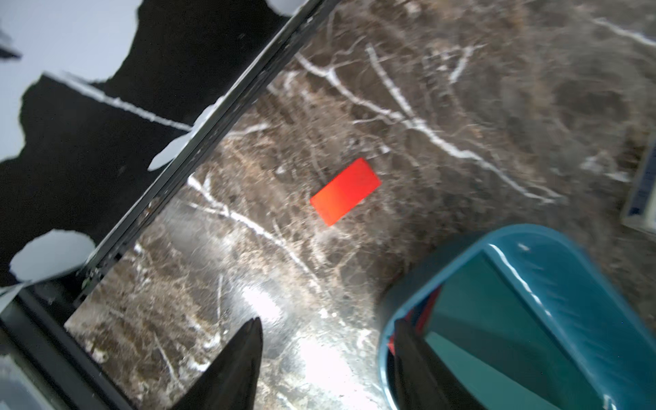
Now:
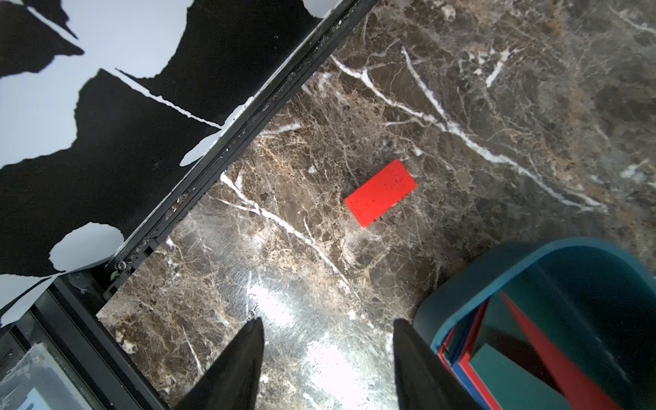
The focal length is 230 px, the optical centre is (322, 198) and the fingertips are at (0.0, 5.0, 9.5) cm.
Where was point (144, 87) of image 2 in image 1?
[98, 89]
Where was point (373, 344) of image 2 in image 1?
[345, 342]
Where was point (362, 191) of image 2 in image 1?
[328, 190]
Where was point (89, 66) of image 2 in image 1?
[30, 69]
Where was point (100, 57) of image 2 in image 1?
[42, 60]
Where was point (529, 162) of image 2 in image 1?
[493, 156]
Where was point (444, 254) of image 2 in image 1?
[412, 249]
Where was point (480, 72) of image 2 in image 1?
[444, 68]
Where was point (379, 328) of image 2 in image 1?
[350, 326]
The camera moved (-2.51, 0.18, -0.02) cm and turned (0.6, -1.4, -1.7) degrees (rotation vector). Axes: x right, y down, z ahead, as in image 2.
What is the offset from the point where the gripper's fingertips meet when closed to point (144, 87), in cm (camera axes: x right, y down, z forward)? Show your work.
In image 1: (98, 89)
Lens distortion: small
Without the rotation = (98, 89) rotated by (-0.6, 1.4, 1.7) degrees = (113, 88)
Shift in x = 113 - 144 = -31 px
Pixels from centre = 113 - 322 = -209 px
Depth = (focal length * move right - pixels from centre * move ahead) / shift = (230 * (-2.51) - (-209) * (-0.02)) / (-31) = (-577.3 - 4.18) / (-31) = -581.48 / (-31) = 18.8 cm
Right of the camera ≈ -14.5 cm
Down from the camera ≈ -8.5 cm
Offset = (right, down, depth) - fingertips = (-14.5, -8.5, 18.8) - (0.0, 5.0, 9.5) = (-14.5, -13.5, 9.3) cm
Would the fingertips close on that exact spot? no
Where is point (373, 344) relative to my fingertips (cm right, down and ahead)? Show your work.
In image 1: (345, 342)
Lens distortion: small
Without the rotation = (345, 342) rotated by (-0.6, 1.4, 1.7) degrees = (346, 346)
Shift in x = 346 - 373 = -27 px
Pixels from centre = 346 - 322 = 24 px
Depth = (focal length * move right - pixels from centre * move ahead) / shift = (230 * (-2.51) - 24 * (-0.02)) / (-27) = (-577.3 - (-0.48)) / (-27) = -576.82 / (-27) = 21.4 cm
Right of the camera ≈ 4.8 cm
Down from the camera ≈ 12.7 cm
Offset = (right, down, depth) - fingertips = (4.8, 12.7, 21.4) - (0.0, 5.0, 9.5) = (4.8, 7.7, 11.9) cm
Would the fingertips close on that exact spot? no
